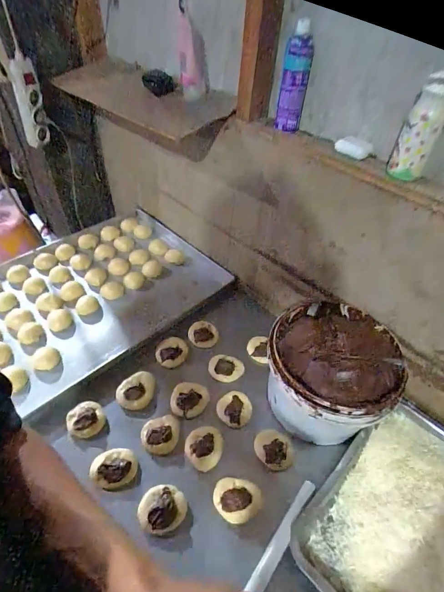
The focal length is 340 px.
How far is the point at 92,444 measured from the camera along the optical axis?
2.013 feet

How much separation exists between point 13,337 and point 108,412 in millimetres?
313

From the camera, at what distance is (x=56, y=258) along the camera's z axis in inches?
36.88

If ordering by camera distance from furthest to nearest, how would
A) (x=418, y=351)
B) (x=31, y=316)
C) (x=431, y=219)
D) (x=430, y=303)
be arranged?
(x=31, y=316)
(x=418, y=351)
(x=430, y=303)
(x=431, y=219)

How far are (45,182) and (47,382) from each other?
73.2 centimetres

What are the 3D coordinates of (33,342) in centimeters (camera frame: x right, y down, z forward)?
(-41.9, 10.3, 75.4)

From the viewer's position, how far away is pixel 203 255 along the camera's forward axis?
0.948 metres

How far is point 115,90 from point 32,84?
314 mm

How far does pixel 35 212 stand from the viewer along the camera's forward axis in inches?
58.86

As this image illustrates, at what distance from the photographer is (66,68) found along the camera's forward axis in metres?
0.803

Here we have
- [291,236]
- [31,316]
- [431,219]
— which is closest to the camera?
[431,219]

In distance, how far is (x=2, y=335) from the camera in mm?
781

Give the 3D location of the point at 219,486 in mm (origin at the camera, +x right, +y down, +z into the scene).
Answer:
(-3, 306, 544)

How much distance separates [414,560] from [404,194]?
526 millimetres

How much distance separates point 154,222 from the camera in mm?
1058

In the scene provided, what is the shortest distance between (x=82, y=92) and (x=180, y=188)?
31.8 centimetres

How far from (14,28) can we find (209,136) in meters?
0.543

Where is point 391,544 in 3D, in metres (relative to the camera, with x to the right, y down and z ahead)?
(0.248, 0.365, 0.499)

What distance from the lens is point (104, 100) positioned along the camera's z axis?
0.790 m

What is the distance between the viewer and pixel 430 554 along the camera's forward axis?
19.01 inches

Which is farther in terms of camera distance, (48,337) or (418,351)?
(48,337)

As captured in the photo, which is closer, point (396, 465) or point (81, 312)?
point (396, 465)

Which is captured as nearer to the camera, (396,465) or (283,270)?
(396,465)
